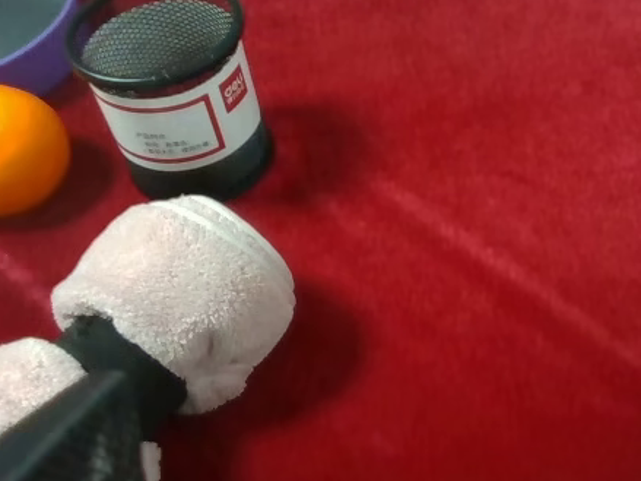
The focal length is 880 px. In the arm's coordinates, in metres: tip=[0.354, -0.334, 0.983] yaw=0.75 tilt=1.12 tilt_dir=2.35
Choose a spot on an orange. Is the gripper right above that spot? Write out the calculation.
Orange: pixel (24, 133)
Where the gripper would land: below the image
Offset right in the image ≈ -0.238 m
Offset up in the image ≈ 0.285 m
Image right, in the arm's axes = (cos(yaw), sin(yaw)) = (cos(0.75), sin(0.75)) = (0.732, 0.682)
Image up, in the arm's axes = (-sin(yaw), cos(yaw)) = (-0.682, 0.732)
Move = offset right × image right + offset up × image up = -0.238 × (0.732, 0.682) + 0.285 × (-0.682, 0.732) = (-0.369, 0.046) m
Target = tip + move = (0.354, -0.334) + (-0.369, 0.046) = (-0.015, -0.288) m
Length of the move = √((-0.369)² + 0.046²) = 0.372 m
Lined up (within 0.02 m)? 0.372 ≥ 0.02, so no
